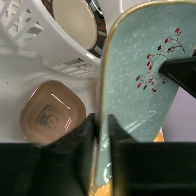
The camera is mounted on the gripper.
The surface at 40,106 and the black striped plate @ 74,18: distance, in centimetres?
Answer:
24.1
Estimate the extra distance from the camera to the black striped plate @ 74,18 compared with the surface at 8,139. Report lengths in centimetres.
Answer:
11.0
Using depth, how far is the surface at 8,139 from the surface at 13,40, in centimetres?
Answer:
19.2
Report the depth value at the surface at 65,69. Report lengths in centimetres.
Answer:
37.4
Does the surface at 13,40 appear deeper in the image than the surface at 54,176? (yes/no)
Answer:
yes
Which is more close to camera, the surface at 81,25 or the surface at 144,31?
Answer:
surface at 144,31
